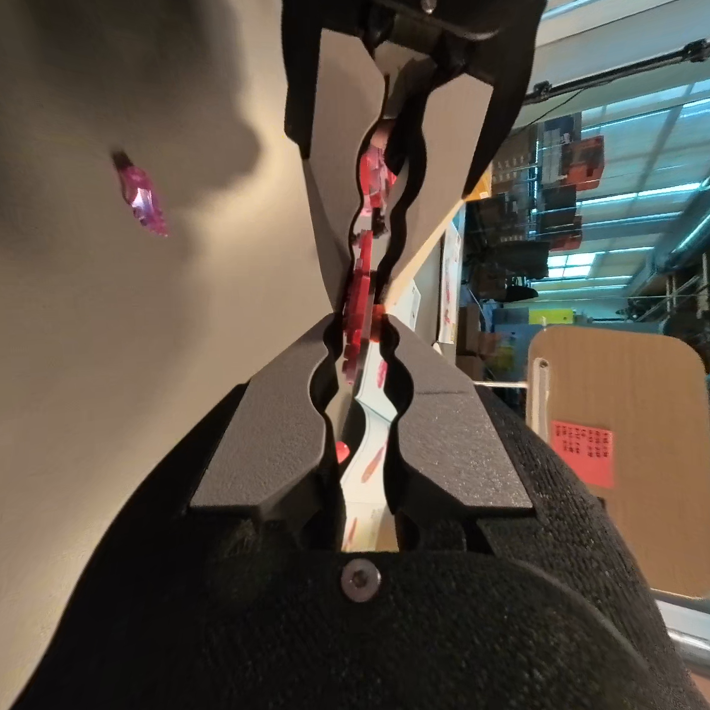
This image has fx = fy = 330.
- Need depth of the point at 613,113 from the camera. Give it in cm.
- 338.5 centimeters
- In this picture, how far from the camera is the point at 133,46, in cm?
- 13.9 centimeters
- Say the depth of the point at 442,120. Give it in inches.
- 4.9 inches
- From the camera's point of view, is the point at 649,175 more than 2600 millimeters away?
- yes
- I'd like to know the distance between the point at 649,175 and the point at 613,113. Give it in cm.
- 136.4 centimeters
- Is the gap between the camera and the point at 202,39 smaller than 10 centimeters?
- no
